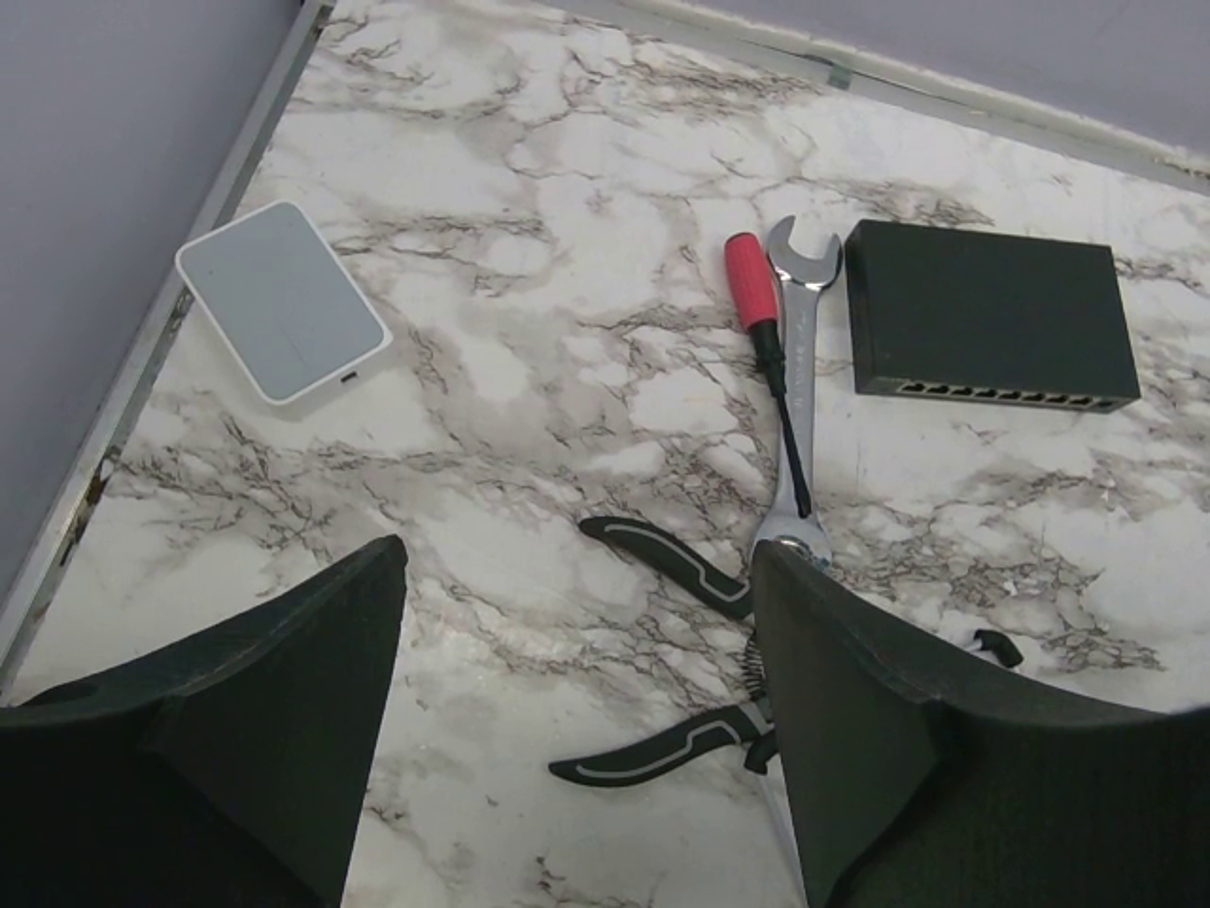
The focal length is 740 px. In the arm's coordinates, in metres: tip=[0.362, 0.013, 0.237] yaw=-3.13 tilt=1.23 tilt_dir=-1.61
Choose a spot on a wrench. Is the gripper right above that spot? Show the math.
Wrench: at (804, 279)
Spot straight below the gripper: (536, 658)
Offset right in the image ≈ 0.147 m
Offset up in the image ≈ 0.212 m
Image right, in the arm's axes = (cos(yaw), sin(yaw)) = (cos(-3.13), sin(-3.13)) = (-1.000, -0.012)
Image up, in the arm's axes = (-sin(yaw), cos(yaw)) = (0.012, -1.000)
Move = offset right × image right + offset up × image up = 0.147 × (-1.000, -0.012) + 0.212 × (0.012, -1.000) = (-0.144, -0.214) m
Target = tip + move = (0.362, 0.013) + (-0.144, -0.214) = (0.218, -0.201) m
Length of the move = √((-0.144)² + (-0.214)²) = 0.258 m
Lined up (within 0.02 m)? 0.258 ≥ 0.02, so no
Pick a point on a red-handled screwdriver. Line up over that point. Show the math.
Red-handled screwdriver: at (749, 275)
Spot straight below the gripper: (536, 658)
Offset right in the image ≈ 0.112 m
Offset up in the image ≈ 0.207 m
Image right, in the arm's axes = (cos(yaw), sin(yaw)) = (cos(-3.13), sin(-3.13)) = (-1.000, -0.012)
Image up, in the arm's axes = (-sin(yaw), cos(yaw)) = (0.012, -1.000)
Move = offset right × image right + offset up × image up = 0.112 × (-1.000, -0.012) + 0.207 × (0.012, -1.000) = (-0.110, -0.208) m
Target = tip + move = (0.362, 0.013) + (-0.110, -0.208) = (0.252, -0.195) m
Length of the move = √((-0.110)² + (-0.208)²) = 0.235 m
Lined up already (within 0.02 m)? 0.235 ≥ 0.02, so no
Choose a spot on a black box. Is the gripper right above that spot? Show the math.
Black box: at (959, 313)
Spot straight below the gripper: (536, 658)
Offset right in the image ≈ 0.229 m
Offset up in the image ≈ 0.185 m
Image right, in the arm's axes = (cos(yaw), sin(yaw)) = (cos(-3.13), sin(-3.13)) = (-1.000, -0.012)
Image up, in the arm's axes = (-sin(yaw), cos(yaw)) = (0.012, -1.000)
Move = offset right × image right + offset up × image up = 0.229 × (-1.000, -0.012) + 0.185 × (0.012, -1.000) = (-0.227, -0.188) m
Target = tip + move = (0.362, 0.013) + (-0.227, -0.188) = (0.135, -0.175) m
Length of the move = √((-0.227)² + (-0.188)²) = 0.295 m
Lined up (within 0.02 m)? 0.295 ≥ 0.02, so no
